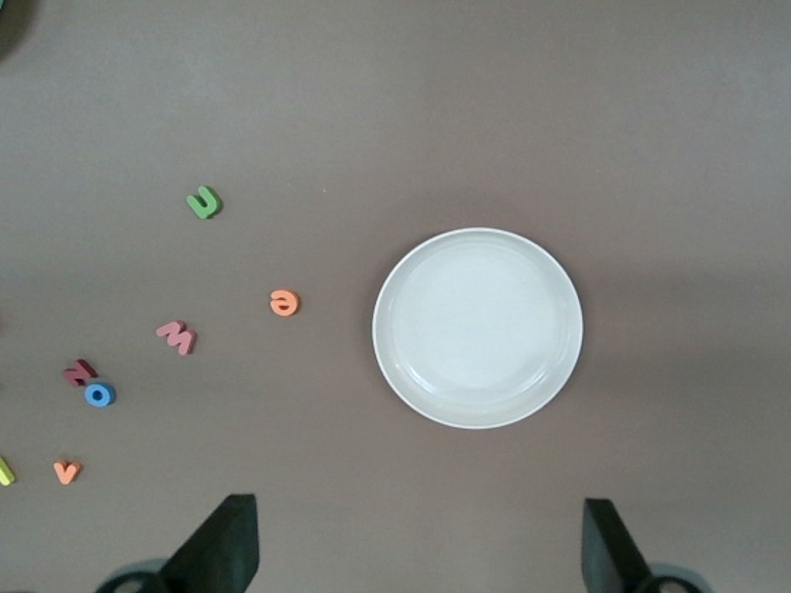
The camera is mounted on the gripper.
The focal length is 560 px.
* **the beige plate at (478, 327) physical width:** 0.20 m
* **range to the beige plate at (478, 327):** 0.54 m
